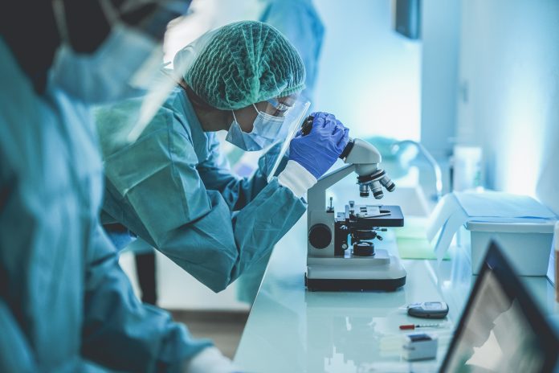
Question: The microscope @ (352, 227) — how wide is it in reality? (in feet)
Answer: 0.7 ft

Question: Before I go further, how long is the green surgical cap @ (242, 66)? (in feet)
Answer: 0.9 ft

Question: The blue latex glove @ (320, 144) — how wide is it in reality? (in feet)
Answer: 0.3 ft

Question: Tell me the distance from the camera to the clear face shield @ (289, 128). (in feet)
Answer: 7.2 ft

